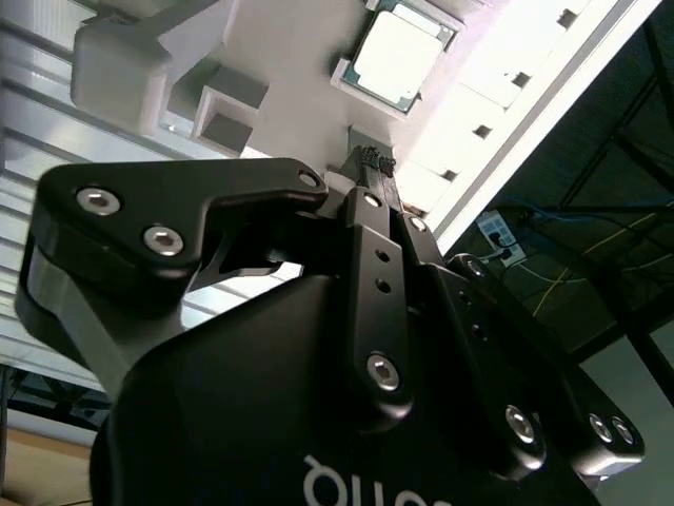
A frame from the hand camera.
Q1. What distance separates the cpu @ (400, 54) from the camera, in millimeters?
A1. about 244 millimeters

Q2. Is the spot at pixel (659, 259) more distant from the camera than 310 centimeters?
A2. nope

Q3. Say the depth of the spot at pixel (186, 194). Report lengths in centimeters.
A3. about 8.8 centimeters

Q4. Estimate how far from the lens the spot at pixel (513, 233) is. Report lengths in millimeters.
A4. about 1354 millimeters

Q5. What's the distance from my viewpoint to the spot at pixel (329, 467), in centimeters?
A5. about 6.0 centimeters

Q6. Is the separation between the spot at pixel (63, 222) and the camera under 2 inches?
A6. nope

